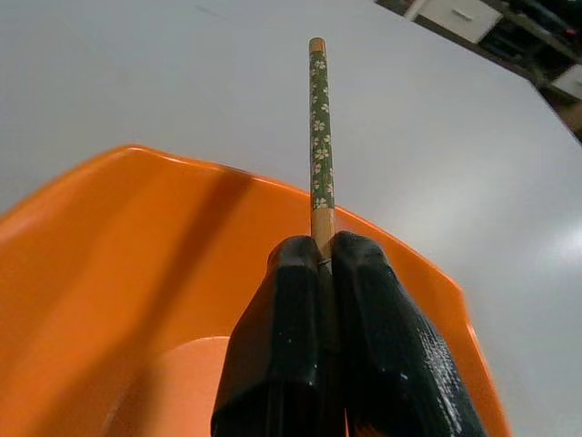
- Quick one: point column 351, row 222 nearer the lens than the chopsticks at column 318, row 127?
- nope
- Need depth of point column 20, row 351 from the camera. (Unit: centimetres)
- 9.4 cm
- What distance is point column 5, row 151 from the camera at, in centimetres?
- 15.3 cm
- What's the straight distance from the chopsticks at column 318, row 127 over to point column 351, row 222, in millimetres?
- 47 mm
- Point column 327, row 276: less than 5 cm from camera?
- nope
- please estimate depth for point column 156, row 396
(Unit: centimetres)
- 12.8 cm
